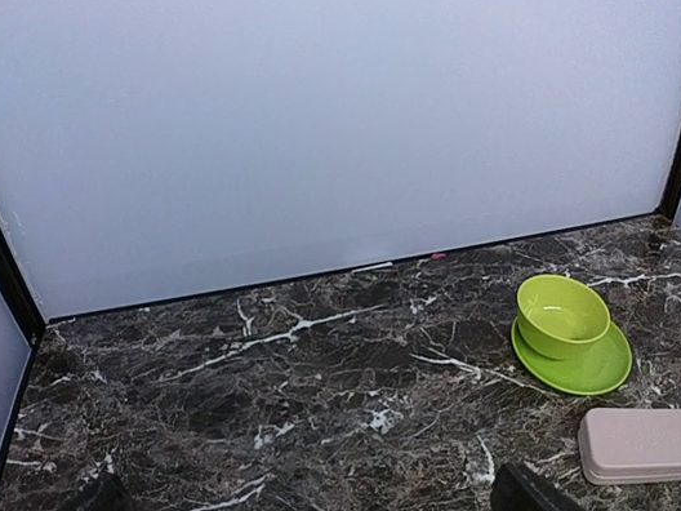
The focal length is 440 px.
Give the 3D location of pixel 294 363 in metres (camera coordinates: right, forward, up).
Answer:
(-0.049, 0.470, -0.117)

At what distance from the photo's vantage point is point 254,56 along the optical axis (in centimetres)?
46.0

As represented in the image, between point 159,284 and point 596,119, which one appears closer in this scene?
point 159,284

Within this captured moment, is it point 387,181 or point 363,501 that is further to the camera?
point 387,181

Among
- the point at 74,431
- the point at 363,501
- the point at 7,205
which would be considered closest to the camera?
the point at 363,501

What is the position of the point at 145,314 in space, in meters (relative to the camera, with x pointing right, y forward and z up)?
(-0.258, 0.542, -0.077)

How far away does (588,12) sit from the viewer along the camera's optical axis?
0.524 metres

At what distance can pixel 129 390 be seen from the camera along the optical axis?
433 millimetres

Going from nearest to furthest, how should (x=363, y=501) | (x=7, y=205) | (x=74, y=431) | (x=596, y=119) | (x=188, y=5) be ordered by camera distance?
1. (x=363, y=501)
2. (x=74, y=431)
3. (x=188, y=5)
4. (x=7, y=205)
5. (x=596, y=119)

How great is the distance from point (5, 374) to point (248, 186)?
16.35 inches

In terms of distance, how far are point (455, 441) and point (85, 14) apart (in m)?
0.583

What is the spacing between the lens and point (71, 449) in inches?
14.17

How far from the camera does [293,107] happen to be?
504mm

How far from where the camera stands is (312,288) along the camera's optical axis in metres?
0.581

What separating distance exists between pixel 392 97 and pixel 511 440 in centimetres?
41.3

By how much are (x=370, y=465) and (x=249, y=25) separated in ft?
1.532

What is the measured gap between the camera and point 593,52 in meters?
0.562

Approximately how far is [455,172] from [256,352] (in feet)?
1.201

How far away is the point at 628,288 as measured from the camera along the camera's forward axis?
55.4cm

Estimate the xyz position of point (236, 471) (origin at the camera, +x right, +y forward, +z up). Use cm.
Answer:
(-9.1, 35.7, -19.4)

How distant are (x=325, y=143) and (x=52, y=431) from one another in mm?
465

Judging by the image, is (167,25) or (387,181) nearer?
(167,25)

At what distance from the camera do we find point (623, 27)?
550 millimetres
